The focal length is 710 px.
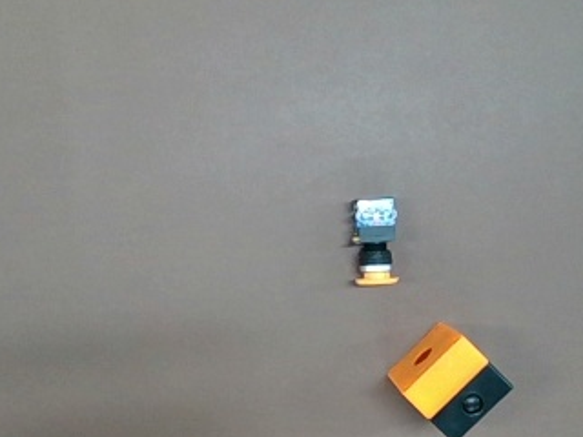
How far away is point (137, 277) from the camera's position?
0.650 metres

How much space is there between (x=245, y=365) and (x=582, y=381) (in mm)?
323

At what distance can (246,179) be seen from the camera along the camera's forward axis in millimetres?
654

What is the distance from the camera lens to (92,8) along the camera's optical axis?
64.2 centimetres

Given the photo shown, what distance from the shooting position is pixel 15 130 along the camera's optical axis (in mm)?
641

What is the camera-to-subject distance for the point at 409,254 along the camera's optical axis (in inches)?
26.14

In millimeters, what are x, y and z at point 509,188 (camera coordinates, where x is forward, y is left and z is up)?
(668, -199, 26)

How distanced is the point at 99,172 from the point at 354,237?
24.0 centimetres

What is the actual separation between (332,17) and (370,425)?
378 millimetres

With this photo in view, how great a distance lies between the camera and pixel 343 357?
663 millimetres

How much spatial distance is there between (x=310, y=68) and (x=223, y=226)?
162 mm

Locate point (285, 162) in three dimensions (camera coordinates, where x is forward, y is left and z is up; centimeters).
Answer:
(65.6, 0.7, 4.9)

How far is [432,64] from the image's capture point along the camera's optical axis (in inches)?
26.01

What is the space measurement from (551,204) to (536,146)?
0.181ft

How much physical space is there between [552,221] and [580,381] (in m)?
0.157

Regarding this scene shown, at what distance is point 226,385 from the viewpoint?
657mm

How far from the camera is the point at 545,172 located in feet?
2.195

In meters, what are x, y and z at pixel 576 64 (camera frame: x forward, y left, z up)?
(0.668, -0.256, 0.136)
